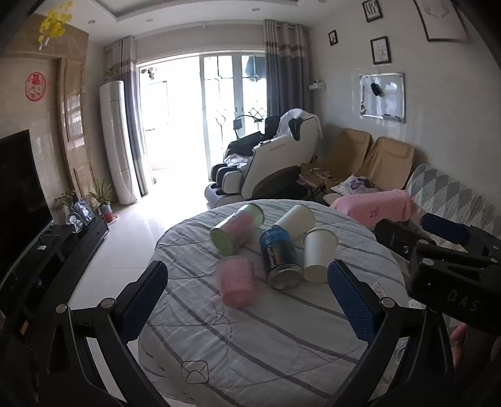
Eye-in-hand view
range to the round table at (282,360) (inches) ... 7
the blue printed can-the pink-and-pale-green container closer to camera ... blue printed can
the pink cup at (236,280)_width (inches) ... 2
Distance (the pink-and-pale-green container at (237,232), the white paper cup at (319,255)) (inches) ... 7
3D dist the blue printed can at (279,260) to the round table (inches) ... 6
